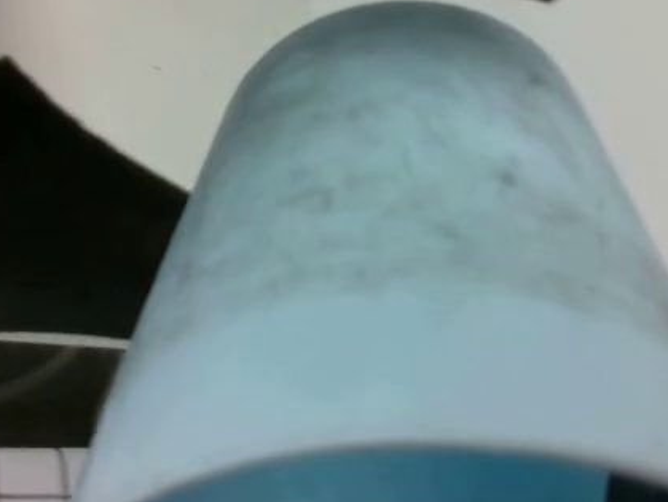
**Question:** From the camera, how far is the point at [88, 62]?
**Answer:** ~71 centimetres

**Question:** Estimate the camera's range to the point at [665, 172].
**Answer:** ~58 centimetres

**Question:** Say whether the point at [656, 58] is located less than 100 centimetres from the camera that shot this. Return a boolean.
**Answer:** True

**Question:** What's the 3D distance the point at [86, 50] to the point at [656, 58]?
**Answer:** ~40 centimetres

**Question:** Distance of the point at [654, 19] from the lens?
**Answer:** ~59 centimetres

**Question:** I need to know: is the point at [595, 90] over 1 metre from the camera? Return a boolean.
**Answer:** False

